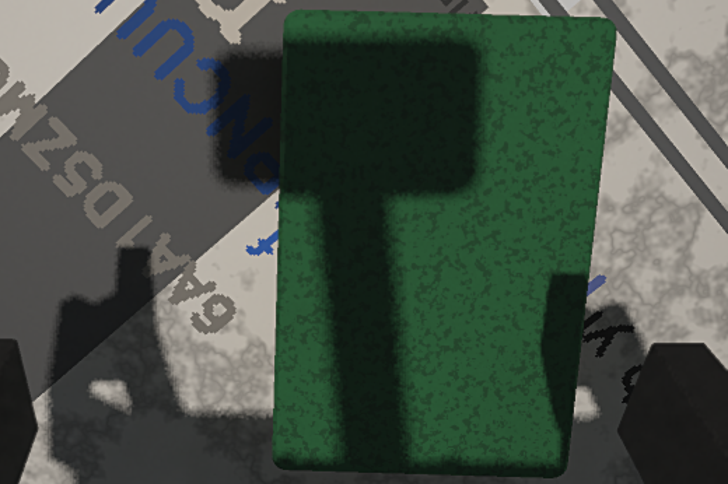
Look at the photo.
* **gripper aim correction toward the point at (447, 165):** Right by 2.9cm, up by 0.7cm.
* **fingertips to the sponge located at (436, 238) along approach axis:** 4.9cm.
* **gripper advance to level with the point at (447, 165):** 5.4cm.
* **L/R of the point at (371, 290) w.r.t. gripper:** Right.
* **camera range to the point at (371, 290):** 15.1cm.
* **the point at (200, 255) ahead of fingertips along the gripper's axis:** 7.4cm.
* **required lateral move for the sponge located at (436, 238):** Right.
